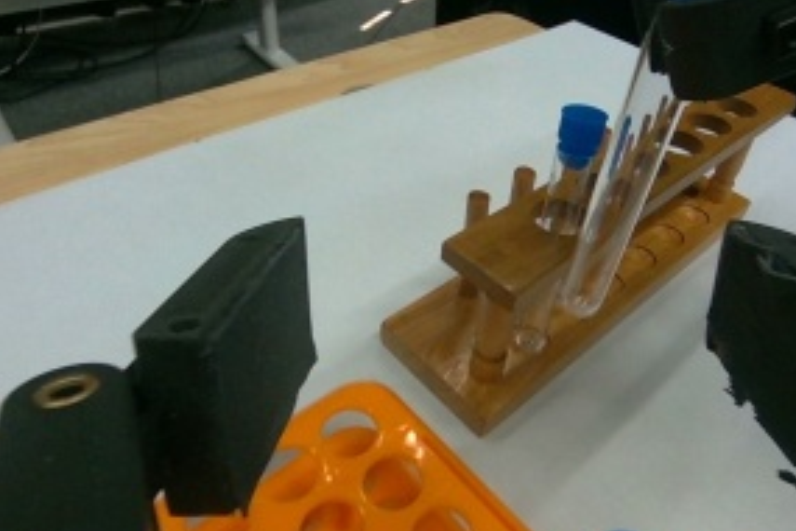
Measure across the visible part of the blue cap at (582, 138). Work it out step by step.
Actual size: about 2.2 cm
Endpoints: (582, 104), (582, 166)
Apparent size = 166 - 104 = 62 px
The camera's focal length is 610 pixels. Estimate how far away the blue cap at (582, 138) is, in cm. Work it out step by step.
Distance = focal length * actual size / apparent size = 610 * 2.2 / 62 = 21.6 cm
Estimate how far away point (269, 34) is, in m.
1.800
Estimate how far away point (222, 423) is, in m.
0.074
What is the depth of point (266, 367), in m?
0.086
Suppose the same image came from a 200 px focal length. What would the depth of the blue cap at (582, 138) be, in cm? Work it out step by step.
Distance = focal length * actual size / apparent size = 200 * 2.2 / 62 = 7.1 cm
